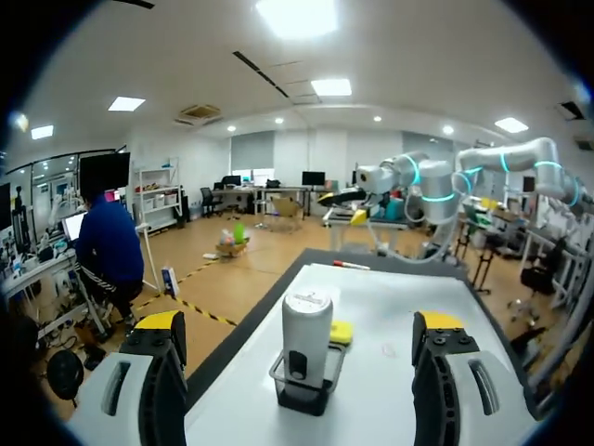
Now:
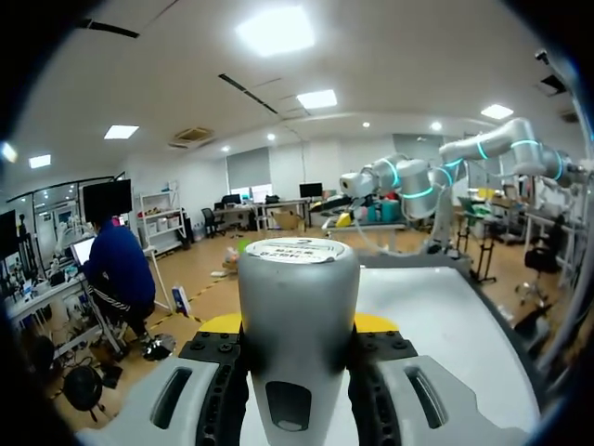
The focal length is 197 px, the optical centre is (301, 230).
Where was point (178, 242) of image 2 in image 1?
[173, 220]
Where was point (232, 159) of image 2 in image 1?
[237, 139]
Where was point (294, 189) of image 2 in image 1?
[296, 175]
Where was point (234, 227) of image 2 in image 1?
[231, 208]
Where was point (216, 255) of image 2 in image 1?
[210, 236]
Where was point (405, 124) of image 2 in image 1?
[416, 123]
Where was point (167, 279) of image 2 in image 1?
[158, 258]
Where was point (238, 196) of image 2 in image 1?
[238, 178]
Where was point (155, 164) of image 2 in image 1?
[157, 139]
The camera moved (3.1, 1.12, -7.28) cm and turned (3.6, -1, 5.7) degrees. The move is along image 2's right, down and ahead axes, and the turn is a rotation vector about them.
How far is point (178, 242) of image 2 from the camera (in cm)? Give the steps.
In image 1: (173, 220)
Lens distortion: too large to triangulate
Depth by eye ≈ 420.1 cm
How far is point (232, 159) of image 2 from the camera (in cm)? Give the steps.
In image 1: (237, 139)
Lens distortion: too large to triangulate
Depth by eye ≈ 546.4 cm
